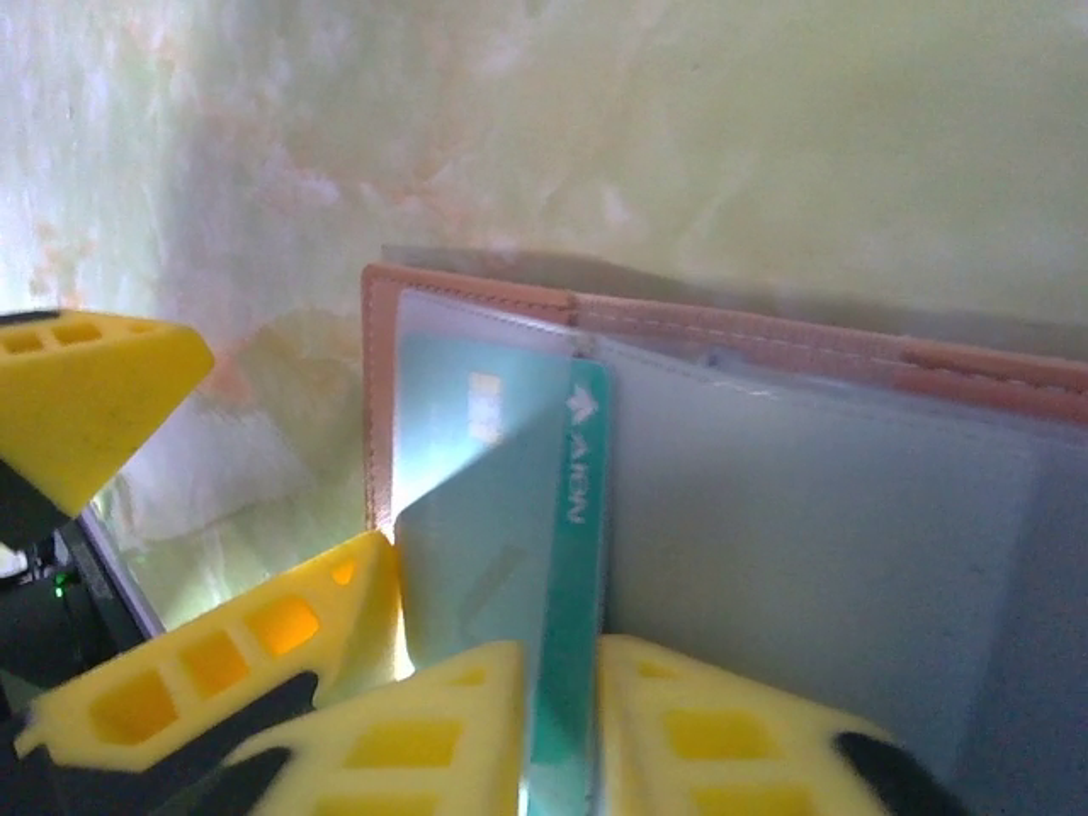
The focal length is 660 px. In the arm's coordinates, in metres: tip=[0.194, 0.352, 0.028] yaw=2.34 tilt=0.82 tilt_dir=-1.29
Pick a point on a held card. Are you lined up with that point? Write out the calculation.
Held card: pixel (575, 510)
Going straight down, the gripper lands at: (597, 649)
Offset right in the image ≈ -0.004 m
Offset up in the image ≈ 0.020 m
Image right, in the arm's axes = (cos(yaw), sin(yaw)) = (cos(2.34), sin(2.34)) = (-0.696, 0.718)
Image up, in the arm's axes = (-sin(yaw), cos(yaw)) = (-0.718, -0.696)
Move = offset right × image right + offset up × image up = -0.004 × (-0.696, 0.718) + 0.020 × (-0.718, -0.696) = (-0.012, -0.017) m
Goal = tip + move = (0.194, 0.352) + (-0.012, -0.017) = (0.182, 0.335) m
Length of the move = √((-0.012)² + (-0.017)²) = 0.021 m
Lined up (within 0.02 m)? 0.021 ≥ 0.02, so no
